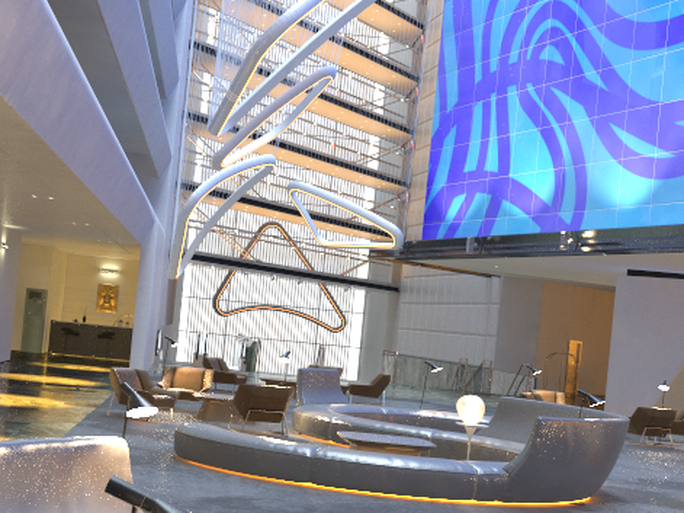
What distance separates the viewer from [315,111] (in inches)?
2334

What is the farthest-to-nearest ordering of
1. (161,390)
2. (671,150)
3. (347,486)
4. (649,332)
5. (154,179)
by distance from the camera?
(154,179)
(649,332)
(671,150)
(161,390)
(347,486)

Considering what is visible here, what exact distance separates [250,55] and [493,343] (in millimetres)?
25316

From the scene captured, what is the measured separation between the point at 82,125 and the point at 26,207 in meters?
8.96

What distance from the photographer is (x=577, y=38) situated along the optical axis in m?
37.5

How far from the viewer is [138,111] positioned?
1111 inches

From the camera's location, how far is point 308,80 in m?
32.8

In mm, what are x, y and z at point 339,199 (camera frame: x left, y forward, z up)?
(121, 41898, 1816)

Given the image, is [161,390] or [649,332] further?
[649,332]

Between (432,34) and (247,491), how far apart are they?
52076mm

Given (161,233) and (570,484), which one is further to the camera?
(161,233)

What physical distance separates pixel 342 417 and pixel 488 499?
217 inches

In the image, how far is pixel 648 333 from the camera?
3665 centimetres

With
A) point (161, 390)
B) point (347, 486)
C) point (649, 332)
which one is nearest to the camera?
point (347, 486)

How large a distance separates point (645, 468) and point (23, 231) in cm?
1863

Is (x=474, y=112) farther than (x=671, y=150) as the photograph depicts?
Yes

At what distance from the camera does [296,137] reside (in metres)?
54.4

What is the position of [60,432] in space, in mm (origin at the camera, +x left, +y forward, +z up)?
(3719, 16683, -2324)

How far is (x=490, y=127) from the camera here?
136ft

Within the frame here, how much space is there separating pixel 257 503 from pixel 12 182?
8990mm

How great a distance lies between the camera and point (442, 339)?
56.2 metres

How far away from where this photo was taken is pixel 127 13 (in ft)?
67.9

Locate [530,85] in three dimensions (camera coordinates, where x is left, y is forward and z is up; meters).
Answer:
(-5.55, 39.48, 5.08)
